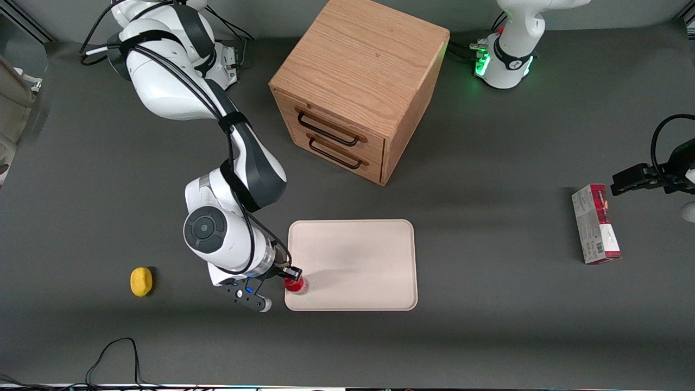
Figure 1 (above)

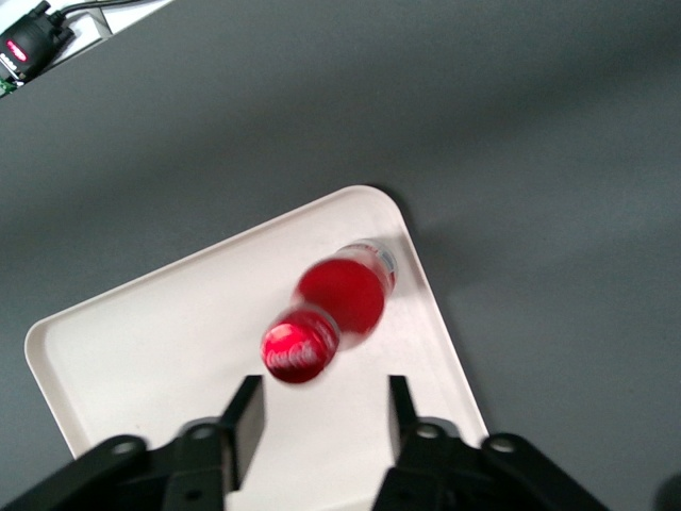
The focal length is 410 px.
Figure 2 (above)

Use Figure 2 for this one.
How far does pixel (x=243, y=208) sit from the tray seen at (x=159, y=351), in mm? 153
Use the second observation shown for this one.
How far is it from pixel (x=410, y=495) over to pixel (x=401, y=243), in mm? 254
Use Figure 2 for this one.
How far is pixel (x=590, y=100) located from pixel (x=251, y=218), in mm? 268
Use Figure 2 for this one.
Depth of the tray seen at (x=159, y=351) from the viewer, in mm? 365
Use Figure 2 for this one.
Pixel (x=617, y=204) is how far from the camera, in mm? 297
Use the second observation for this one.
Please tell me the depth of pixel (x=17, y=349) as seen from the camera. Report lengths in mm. 386
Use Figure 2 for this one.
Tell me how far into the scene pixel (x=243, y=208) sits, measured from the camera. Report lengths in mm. 336
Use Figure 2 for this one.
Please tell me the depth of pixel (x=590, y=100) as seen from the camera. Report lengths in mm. 290
